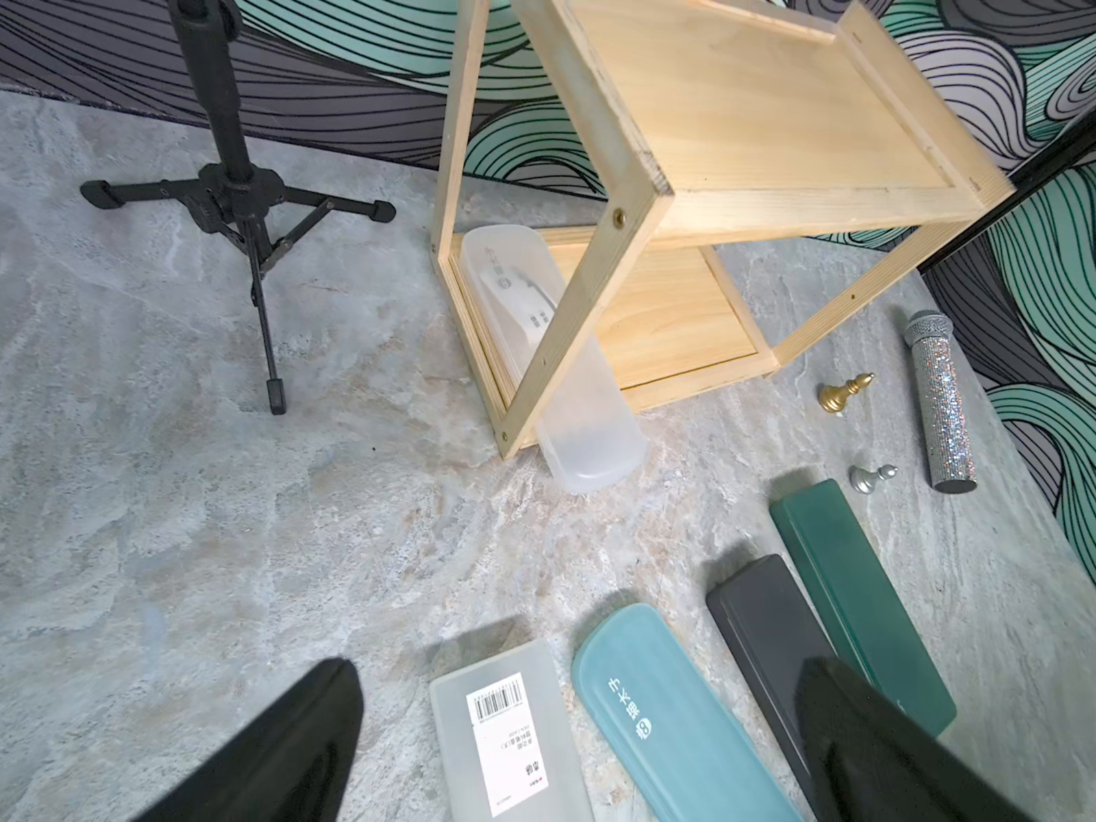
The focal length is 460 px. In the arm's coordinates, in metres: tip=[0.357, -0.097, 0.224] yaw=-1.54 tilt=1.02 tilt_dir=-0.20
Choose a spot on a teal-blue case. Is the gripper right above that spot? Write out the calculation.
Teal-blue case: at (681, 743)
Spot straight below the gripper: (458, 689)
Offset right in the picture ≈ 0.142 m
Offset up in the picture ≈ -0.028 m
Picture right, in the arm's axes = (cos(yaw), sin(yaw)) = (cos(-1.54), sin(-1.54)) = (0.031, -1.000)
Picture up, in the arm's axes = (-sin(yaw), cos(yaw)) = (1.000, 0.031)
Move = offset right × picture right + offset up × picture up = 0.142 × (0.031, -1.000) + (-0.028) × (1.000, 0.031) = (-0.024, -0.143) m
Target = tip + move = (0.357, -0.097) + (-0.024, -0.143) = (0.333, -0.240) m
Length of the move = √((-0.024)² + (-0.143)²) = 0.145 m
Lined up (within 0.02 m)? 0.145 ≥ 0.02, so no
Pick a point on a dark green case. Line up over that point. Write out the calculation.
Dark green case: at (864, 618)
Spot straight below the gripper: (458, 689)
Offset right in the picture ≈ 0.318 m
Offset up in the picture ≈ 0.047 m
Picture right, in the arm's axes = (cos(yaw), sin(yaw)) = (cos(-1.54), sin(-1.54)) = (0.031, -1.000)
Picture up, in the arm's axes = (-sin(yaw), cos(yaw)) = (1.000, 0.031)
Move = offset right × picture right + offset up × picture up = 0.318 × (0.031, -1.000) + 0.047 × (1.000, 0.031) = (0.057, -0.317) m
Target = tip + move = (0.357, -0.097) + (0.057, -0.317) = (0.414, -0.414) m
Length of the move = √(0.057² + (-0.317)²) = 0.322 m
Lined up to begin with (within 0.02 m)? 0.322 ≥ 0.02, so no
